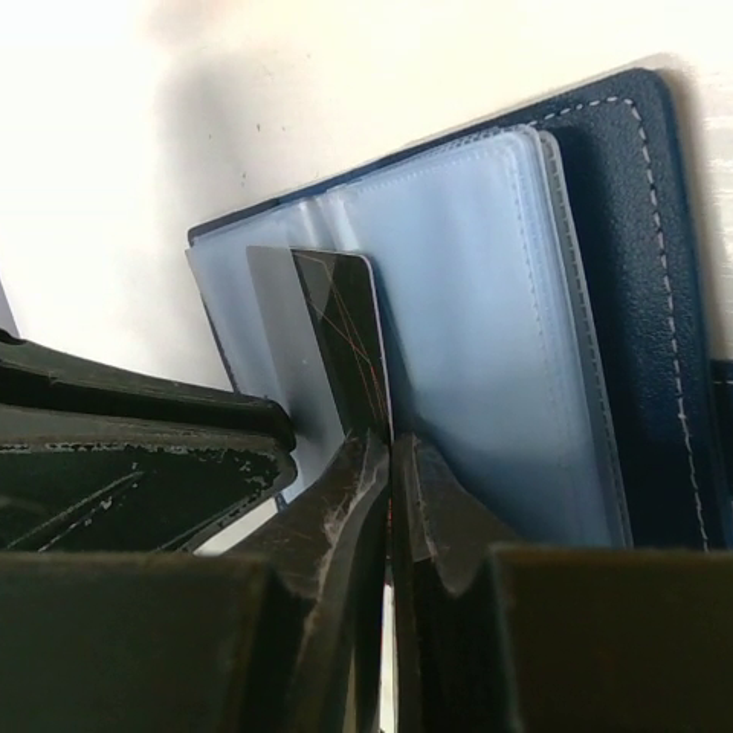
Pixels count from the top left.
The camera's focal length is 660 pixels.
Camera distance of the dark navy-blue bifold card holder at (729, 426)?
About 0.093 m
Lateral offset direction of the dark navy-blue bifold card holder at (729, 426) relative to the TCP: left or right?
Right
